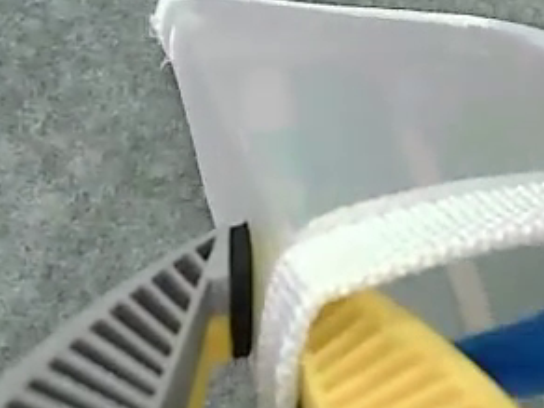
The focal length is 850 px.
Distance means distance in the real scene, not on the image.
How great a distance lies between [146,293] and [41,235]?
7.30 inches

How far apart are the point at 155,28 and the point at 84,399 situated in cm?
22.6

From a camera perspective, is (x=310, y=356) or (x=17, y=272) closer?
(x=310, y=356)

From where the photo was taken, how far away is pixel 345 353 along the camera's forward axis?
0.11m

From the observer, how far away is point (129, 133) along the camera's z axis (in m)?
0.30

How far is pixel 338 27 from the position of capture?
0.30m

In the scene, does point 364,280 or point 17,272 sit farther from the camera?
point 17,272

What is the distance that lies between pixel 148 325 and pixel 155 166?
194 millimetres

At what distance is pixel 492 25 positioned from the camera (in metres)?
0.32

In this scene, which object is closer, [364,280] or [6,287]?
[364,280]

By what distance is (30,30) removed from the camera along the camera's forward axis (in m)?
0.30

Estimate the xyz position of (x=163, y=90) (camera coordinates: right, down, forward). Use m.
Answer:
(-0.039, -0.041, 0.304)

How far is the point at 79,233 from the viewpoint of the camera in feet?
0.97

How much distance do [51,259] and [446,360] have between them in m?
0.21

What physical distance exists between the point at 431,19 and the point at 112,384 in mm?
249

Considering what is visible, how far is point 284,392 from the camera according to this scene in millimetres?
116

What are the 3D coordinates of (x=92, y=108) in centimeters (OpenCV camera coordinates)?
(-6.4, -3.4, 29.9)

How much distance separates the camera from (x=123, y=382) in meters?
0.10

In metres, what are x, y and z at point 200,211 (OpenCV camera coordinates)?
(-0.025, 0.003, 0.303)

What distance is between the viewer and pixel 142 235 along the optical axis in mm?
299

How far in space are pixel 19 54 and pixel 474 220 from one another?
0.22m
